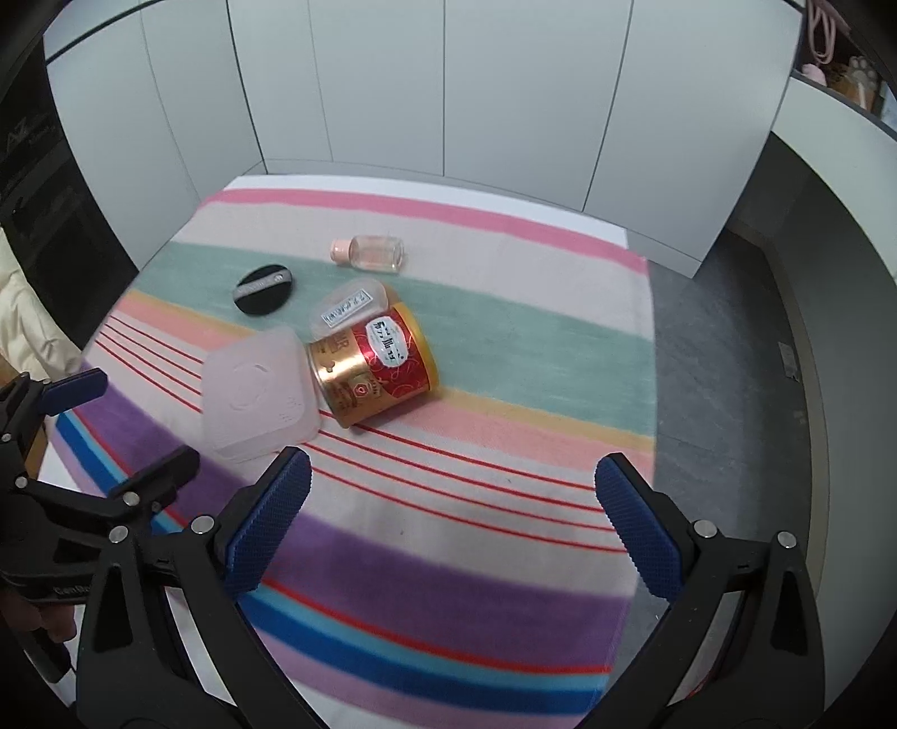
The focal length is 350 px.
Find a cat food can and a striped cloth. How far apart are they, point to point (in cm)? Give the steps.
Cat food can: pixel (378, 363), depth: about 17.7 cm
Striped cloth: pixel (453, 575), depth: about 16.2 cm
Offset across the image: about 12.4 cm
Depth offset = 17.7 - 16.2 = 1.5 cm
Total distance = sqrt(offset across the image^2 + depth offset^2) = sqrt(12.4^2 + 1.5^2) = 12.5 cm
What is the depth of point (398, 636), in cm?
14.1
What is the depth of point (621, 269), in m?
0.290
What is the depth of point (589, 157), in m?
0.802
